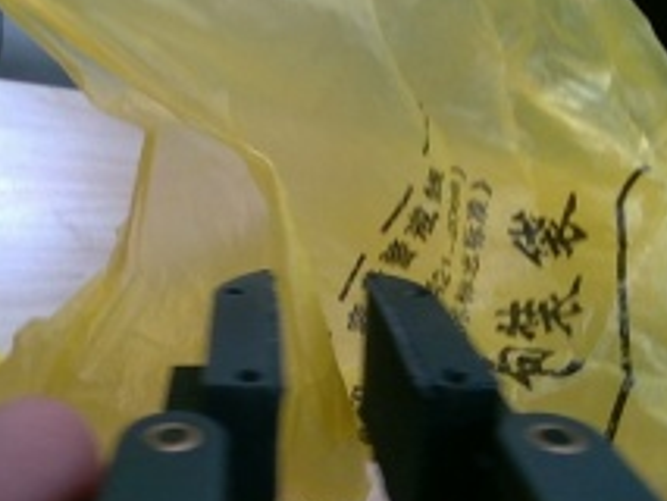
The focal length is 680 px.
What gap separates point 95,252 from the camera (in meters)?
0.33

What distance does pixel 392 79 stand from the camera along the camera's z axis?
165 mm

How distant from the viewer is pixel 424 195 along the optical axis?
0.17 m

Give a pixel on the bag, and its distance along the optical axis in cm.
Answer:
[474, 120], 17.3 cm

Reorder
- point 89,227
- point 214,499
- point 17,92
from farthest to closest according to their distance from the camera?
point 17,92 → point 89,227 → point 214,499

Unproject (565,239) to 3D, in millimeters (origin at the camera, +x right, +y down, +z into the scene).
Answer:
(55, -2, 170)

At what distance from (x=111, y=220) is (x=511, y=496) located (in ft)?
1.04

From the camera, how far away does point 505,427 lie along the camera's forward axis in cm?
7.4

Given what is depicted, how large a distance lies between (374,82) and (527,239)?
0.173ft

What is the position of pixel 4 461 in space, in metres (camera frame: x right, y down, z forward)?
(-0.035, 0.023, 0.068)

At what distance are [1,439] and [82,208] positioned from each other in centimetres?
30.0

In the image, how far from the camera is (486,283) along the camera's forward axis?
0.17m

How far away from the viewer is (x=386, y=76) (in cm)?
16.4

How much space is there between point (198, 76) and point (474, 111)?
0.234ft

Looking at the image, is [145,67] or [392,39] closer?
[145,67]

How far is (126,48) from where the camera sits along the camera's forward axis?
12.4 centimetres

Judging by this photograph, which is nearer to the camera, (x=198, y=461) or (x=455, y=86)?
(x=198, y=461)

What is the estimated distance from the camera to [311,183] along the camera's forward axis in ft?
0.51
